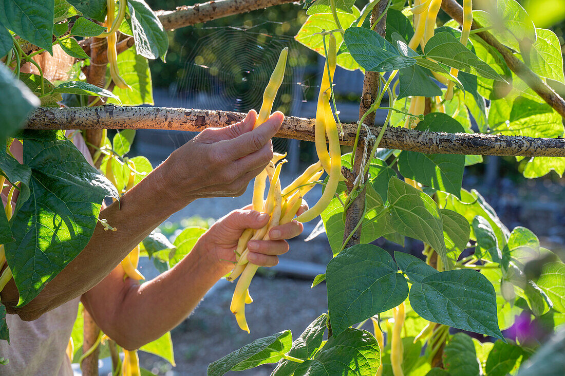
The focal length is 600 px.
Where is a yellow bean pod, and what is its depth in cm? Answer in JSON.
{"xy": [333, 168], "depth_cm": 62.7}
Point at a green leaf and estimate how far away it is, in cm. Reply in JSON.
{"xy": [54, 212], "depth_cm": 57.8}
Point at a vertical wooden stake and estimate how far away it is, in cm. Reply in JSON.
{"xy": [369, 119], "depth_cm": 67.5}
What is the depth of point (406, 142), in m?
0.653
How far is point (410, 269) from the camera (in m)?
0.627
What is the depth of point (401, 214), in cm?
71.9
